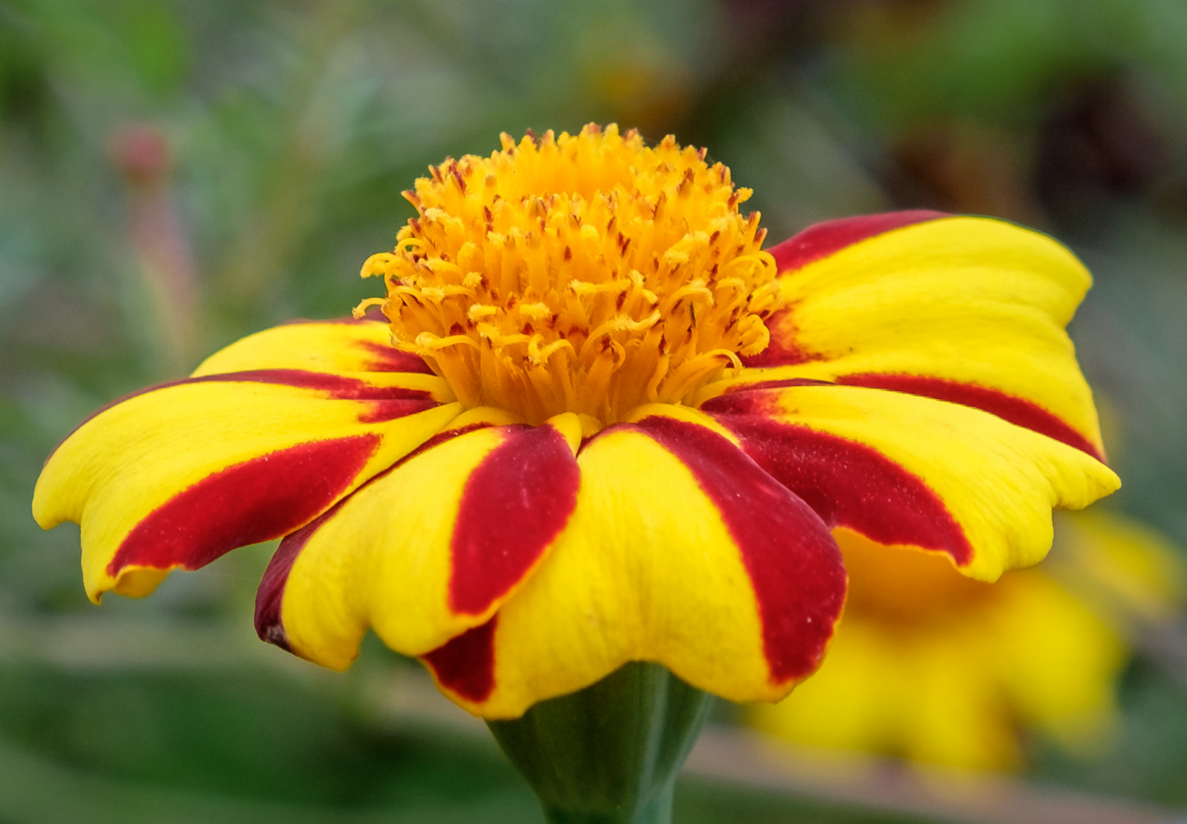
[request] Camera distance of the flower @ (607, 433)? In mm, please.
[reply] 71
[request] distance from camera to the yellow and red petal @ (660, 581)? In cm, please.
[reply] 6.4
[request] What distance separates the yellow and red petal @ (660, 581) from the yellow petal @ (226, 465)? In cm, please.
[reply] 1.8
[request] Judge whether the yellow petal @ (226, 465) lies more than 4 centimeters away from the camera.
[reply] Yes
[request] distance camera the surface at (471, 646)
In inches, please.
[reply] 2.6
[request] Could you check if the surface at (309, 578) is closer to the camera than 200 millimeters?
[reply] Yes
